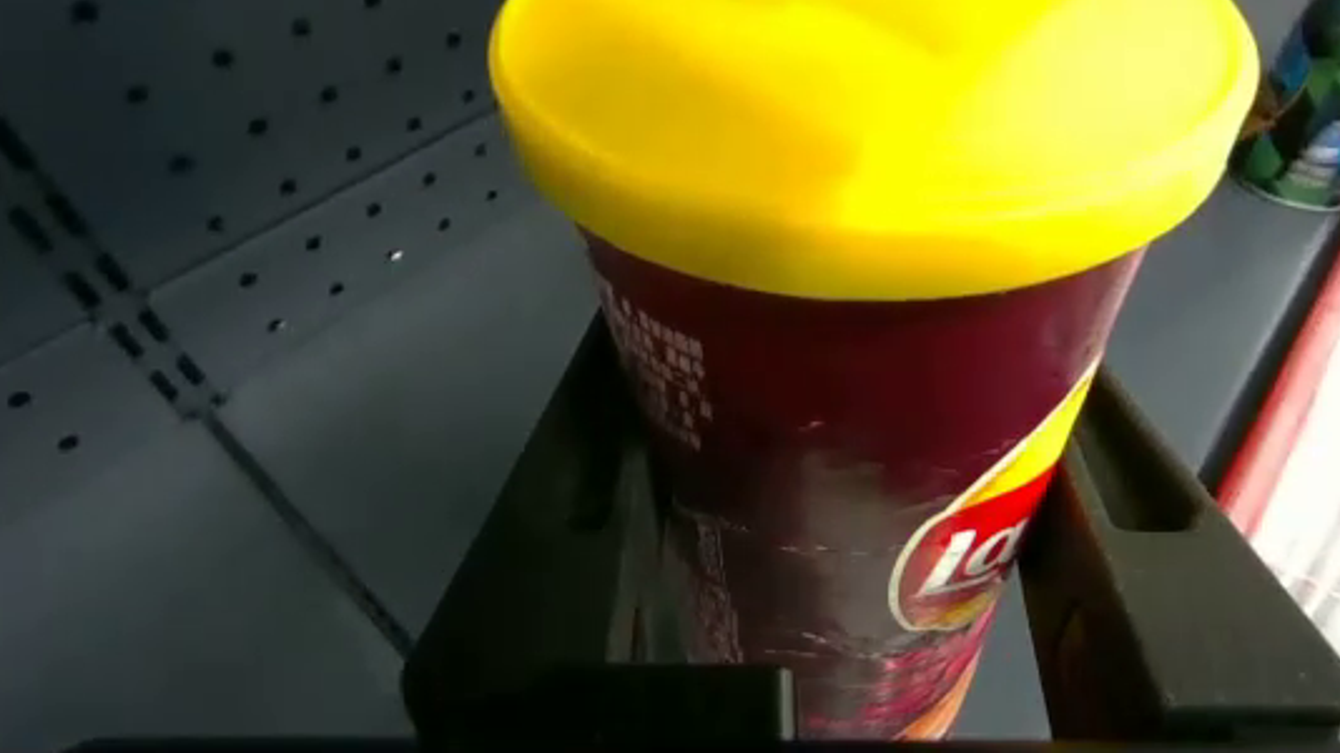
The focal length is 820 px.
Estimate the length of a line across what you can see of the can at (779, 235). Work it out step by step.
Real size: about 5.7 cm
Opposite edges: (500, 99), (1086, 386)
Apparent size = sqrt((1086 - 500)^2 + (386 - 99)^2) = 653 px
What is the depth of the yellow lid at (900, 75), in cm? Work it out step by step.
Real size: about 6.0 cm
Opposite edges: (495, 75), (1255, 75)
Apparent size = 1255 - 495 = 760 px
Distance from the camera = focal length * real size / apparent size = 820 * 6.0 / 760 = 6.5 cm
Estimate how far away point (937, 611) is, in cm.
9.4
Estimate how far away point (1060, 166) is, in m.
0.057
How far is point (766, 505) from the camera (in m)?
0.081
